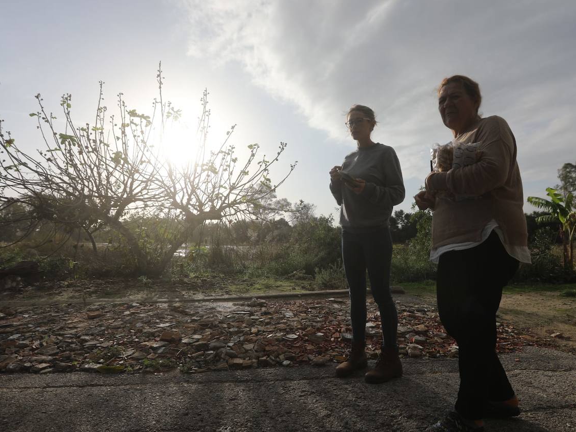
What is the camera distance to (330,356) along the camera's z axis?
299cm

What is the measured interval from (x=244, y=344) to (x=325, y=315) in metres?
1.57

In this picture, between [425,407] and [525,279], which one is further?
[525,279]

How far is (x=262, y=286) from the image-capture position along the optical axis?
730cm

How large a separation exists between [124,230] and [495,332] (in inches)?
308

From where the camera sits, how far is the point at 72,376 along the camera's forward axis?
8.93 ft

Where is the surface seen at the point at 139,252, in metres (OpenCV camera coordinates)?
(-3.31, 0.83, 8.07)

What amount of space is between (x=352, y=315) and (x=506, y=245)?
1398mm

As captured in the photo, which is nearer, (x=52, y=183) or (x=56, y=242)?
(x=52, y=183)

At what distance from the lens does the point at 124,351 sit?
3.23 meters

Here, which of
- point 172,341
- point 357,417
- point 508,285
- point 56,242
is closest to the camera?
point 357,417

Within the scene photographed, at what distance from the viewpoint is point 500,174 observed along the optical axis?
5.14ft

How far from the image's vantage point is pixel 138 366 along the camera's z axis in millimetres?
2868

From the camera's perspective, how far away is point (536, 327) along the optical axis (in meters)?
4.41

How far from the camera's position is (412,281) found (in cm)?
878

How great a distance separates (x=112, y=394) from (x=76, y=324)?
2.17 metres

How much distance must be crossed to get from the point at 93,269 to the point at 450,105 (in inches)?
327

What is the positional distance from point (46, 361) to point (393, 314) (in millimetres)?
2863

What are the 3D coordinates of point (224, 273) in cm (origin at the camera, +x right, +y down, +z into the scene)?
(-166, 153, 946)

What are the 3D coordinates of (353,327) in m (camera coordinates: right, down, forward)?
(0.52, 0.87, 2.71)

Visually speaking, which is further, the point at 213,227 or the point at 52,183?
the point at 213,227

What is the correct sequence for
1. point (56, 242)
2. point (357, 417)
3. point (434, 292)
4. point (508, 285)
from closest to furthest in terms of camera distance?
point (357, 417), point (434, 292), point (508, 285), point (56, 242)

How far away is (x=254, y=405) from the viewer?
7.10 feet
